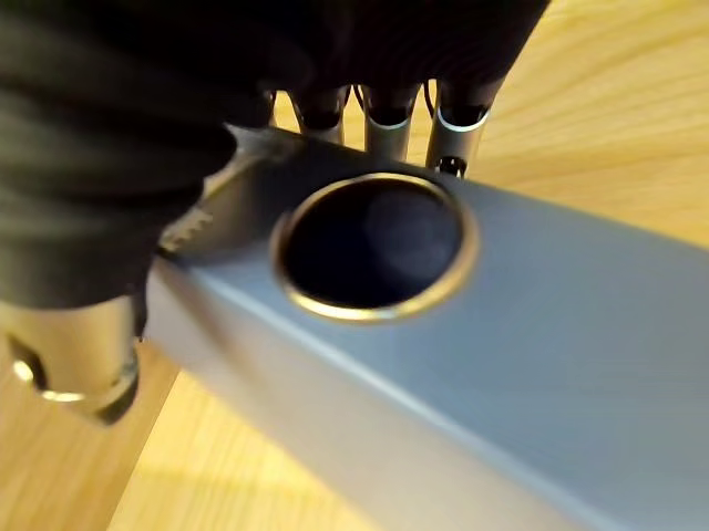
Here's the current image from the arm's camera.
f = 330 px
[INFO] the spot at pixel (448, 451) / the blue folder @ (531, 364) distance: 1.1 in
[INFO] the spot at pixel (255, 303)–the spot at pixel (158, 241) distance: 0.9 in
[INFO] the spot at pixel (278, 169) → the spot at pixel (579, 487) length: 3.8 in
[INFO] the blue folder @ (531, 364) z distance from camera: 2.7 in
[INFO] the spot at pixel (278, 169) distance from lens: 3.4 in
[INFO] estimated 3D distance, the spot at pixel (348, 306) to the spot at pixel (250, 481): 9.3 in
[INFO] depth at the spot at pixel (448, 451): 2.9 in
